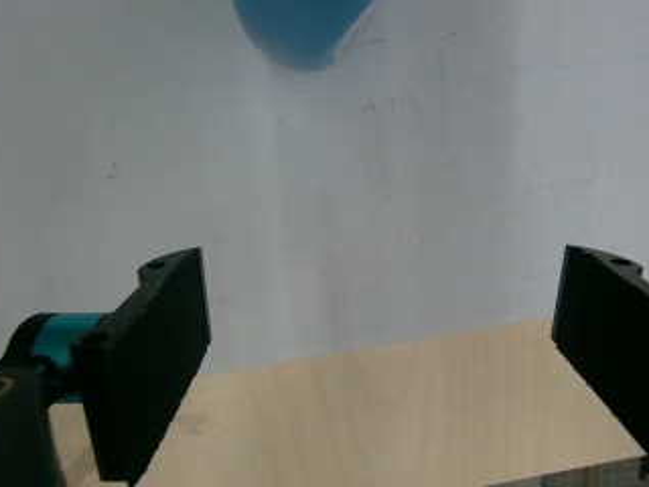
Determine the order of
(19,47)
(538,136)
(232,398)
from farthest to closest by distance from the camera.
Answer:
(232,398) > (538,136) > (19,47)

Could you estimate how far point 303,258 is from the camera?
8.40 inches

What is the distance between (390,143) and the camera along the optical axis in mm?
203

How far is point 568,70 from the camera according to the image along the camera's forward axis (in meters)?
0.201

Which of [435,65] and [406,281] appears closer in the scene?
[435,65]

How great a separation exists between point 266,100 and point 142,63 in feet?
0.175

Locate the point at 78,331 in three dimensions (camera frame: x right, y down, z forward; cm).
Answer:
(-4.1, 1.5, 7.5)

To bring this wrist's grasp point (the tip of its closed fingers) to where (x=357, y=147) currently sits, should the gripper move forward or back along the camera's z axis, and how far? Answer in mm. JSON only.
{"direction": "forward", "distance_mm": 90}

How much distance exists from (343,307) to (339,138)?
0.082m

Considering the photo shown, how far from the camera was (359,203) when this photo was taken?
0.209 meters

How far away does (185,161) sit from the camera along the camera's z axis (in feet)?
0.649

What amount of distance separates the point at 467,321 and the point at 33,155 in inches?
8.62

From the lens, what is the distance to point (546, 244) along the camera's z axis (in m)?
0.222

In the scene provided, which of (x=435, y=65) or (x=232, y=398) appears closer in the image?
(x=435, y=65)

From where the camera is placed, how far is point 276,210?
0.207 metres

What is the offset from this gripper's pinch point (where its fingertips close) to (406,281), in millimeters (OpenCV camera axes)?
(30, 12, 109)

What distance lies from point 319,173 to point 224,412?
0.437 ft

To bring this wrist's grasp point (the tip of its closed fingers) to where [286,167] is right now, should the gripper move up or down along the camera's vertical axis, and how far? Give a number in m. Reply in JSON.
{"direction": "up", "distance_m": 0.041}

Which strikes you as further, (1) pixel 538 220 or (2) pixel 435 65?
(1) pixel 538 220

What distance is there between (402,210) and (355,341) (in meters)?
0.072

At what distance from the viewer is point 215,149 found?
0.198 m

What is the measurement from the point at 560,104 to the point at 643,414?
0.561 ft

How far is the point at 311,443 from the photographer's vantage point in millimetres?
239

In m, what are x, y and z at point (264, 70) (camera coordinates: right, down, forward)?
(-0.026, -0.075, 0.191)

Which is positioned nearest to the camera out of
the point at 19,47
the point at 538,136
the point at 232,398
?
the point at 19,47

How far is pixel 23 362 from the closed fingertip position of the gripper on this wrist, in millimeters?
73

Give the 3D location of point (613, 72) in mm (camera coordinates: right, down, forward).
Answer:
(136, -81, 203)
